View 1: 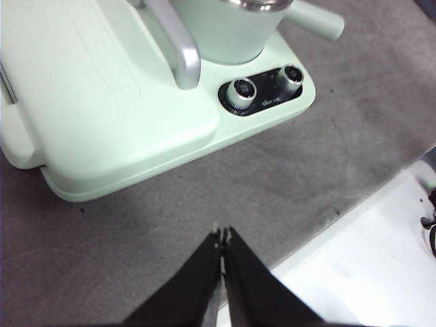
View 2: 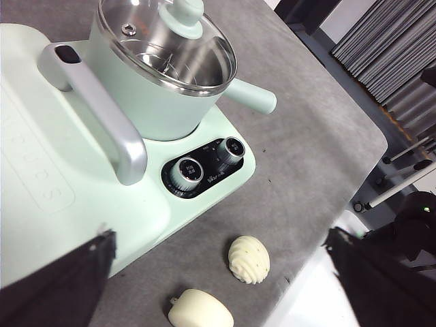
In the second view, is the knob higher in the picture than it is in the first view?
No.

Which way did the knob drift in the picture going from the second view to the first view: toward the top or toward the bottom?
Toward the top.

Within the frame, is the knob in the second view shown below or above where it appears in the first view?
Below.

